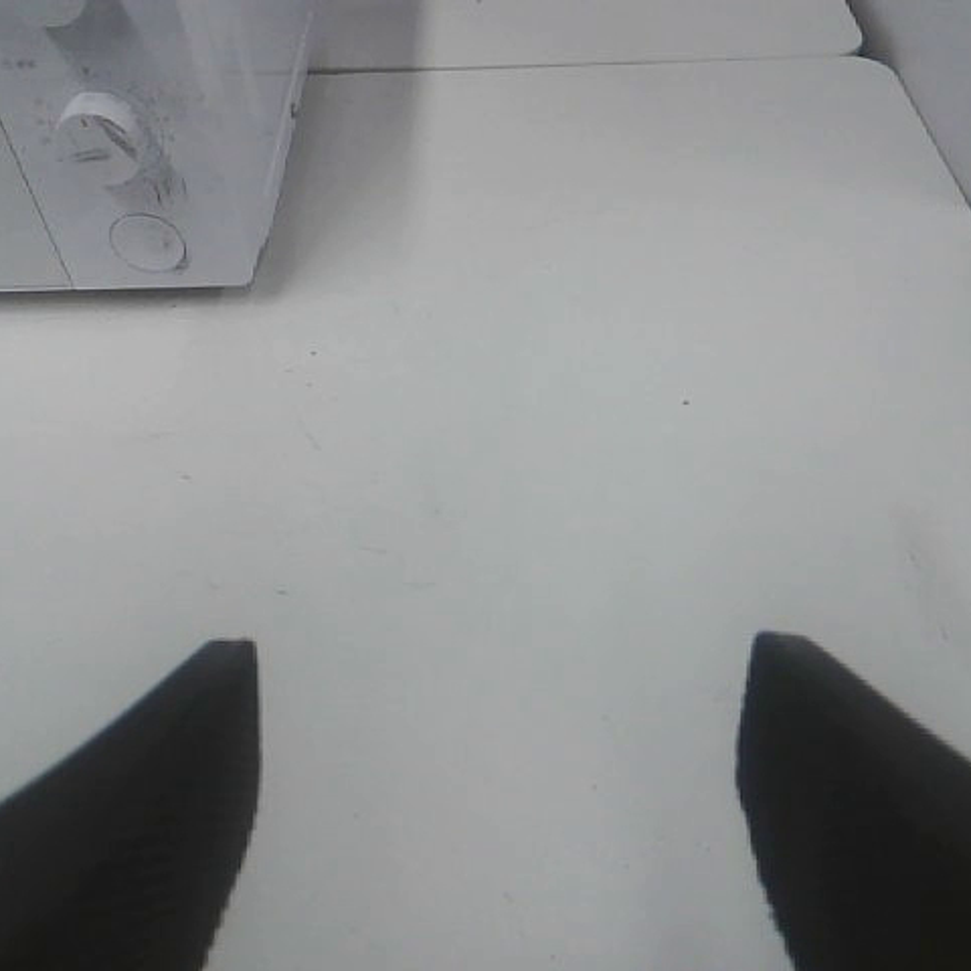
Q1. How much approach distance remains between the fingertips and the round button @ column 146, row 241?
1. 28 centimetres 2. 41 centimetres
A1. 2

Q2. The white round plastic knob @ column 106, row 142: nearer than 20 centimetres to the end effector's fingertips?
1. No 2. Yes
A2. 1

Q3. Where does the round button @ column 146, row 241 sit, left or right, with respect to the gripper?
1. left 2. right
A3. 1

